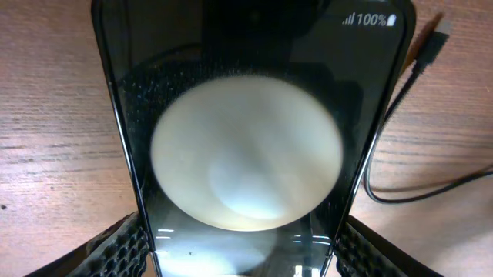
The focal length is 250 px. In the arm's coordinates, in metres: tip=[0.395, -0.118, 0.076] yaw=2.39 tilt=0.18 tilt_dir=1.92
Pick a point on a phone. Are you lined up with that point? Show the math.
Phone: at (327, 45)
Spot straight below the gripper: (244, 227)
Offset right in the picture ≈ 0.019 m
Offset up in the picture ≈ 0.067 m
Picture right, in the arm's axes = (cos(yaw), sin(yaw)) = (cos(2.39), sin(2.39)) = (-0.731, 0.683)
Picture up, in the arm's axes = (-sin(yaw), cos(yaw)) = (-0.683, -0.731)
Move = offset right · picture right + offset up · picture up = 0.019 · (-0.731, 0.683) + 0.067 · (-0.683, -0.731) = (-0.060, -0.036) m
Target = tip + move = (0.395, -0.118) + (-0.060, -0.036) = (0.335, -0.154) m
Length of the move = √((-0.060)² + (-0.036)²) = 0.070 m
Lined up (within 0.02 m)? 0.070 ≥ 0.02, so no
